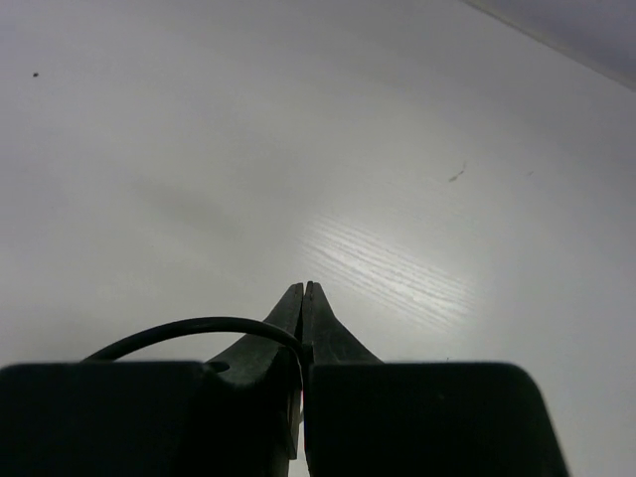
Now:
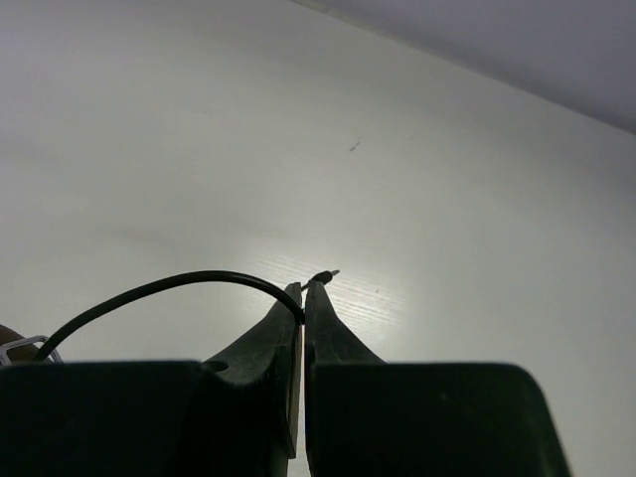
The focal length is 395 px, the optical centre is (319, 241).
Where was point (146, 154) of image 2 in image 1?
[215, 156]
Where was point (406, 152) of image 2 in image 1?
[519, 191]
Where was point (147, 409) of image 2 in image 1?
on the gripper
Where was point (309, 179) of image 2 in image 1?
[393, 210]
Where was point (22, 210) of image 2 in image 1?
[80, 204]
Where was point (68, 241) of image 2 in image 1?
[120, 247]
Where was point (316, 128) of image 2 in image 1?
[414, 146]
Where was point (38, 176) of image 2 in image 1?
[100, 168]
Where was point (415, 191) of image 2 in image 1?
[520, 242]
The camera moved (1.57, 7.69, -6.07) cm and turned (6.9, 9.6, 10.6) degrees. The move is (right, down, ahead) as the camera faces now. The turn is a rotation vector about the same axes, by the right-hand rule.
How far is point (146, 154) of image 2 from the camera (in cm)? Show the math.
In image 1: (215, 156)
Lens distortion: small
Corrected for the turn = (215, 156) rotated by (-6.9, -9.6, -10.6) degrees = (132, 228)
Parallax in y = 228 - 154 = 74 px
Pixels from centre = 228 - 241 = -13 px
Depth = (focal length * move down - pixels from centre * move ahead) / parallax = (395 * 7.69 - (-13) * (-6.07)) / 74 = (3037.55 - 78.91) / 74 = 2958.64 / 74 = 40.0 cm
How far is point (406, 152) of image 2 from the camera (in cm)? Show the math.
In image 1: (519, 191)
Lens distortion: small
Corrected for the turn = (519, 191) rotated by (-6.9, -9.6, -10.6) degrees = (433, 213)
Parallax in y = 213 - 152 = 61 px
Pixels from centre = 213 - 241 = -28 px
Depth = (focal length * move down - pixels from centre * move ahead) / parallax = (395 * 7.69 - (-28) * (-6.07)) / 61 = (3037.55 - 169.96) / 61 = 2867.59 / 61 = 47.0 cm
